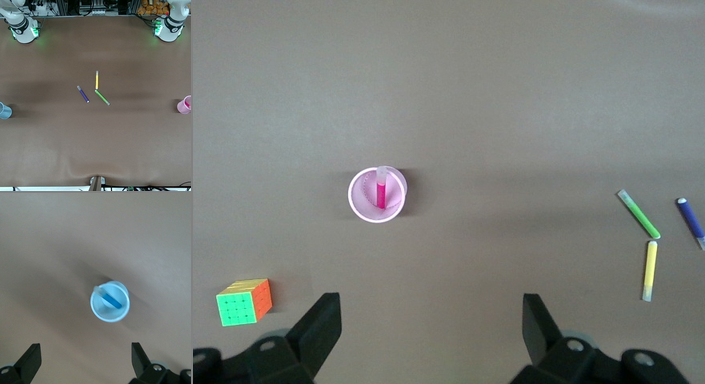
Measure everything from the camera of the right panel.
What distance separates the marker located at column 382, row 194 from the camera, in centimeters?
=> 53.7
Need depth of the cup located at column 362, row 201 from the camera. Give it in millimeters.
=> 547
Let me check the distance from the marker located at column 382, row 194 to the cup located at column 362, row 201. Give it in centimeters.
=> 4.0
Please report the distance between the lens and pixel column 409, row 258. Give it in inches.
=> 24.2
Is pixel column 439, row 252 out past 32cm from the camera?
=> yes
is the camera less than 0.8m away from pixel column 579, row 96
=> yes
